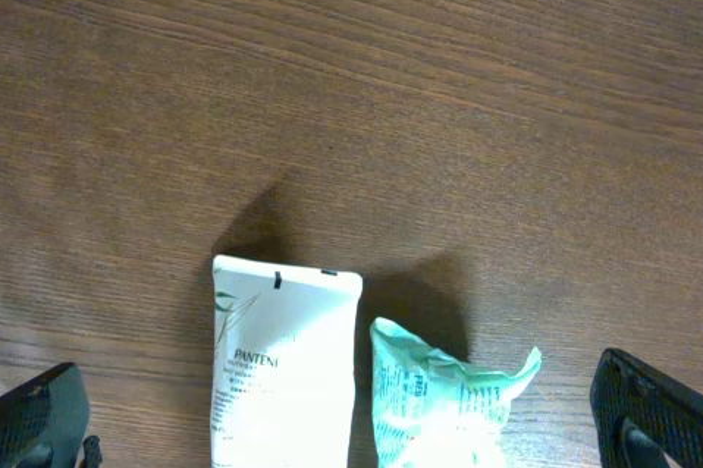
If someone pokes the right side of the pale green pouch from the camera's perspective, does it slide closer or farther with respect to the tube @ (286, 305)?
closer

Looking from the bottom of the picture upward, is the pale green pouch seen later than the tube?
no

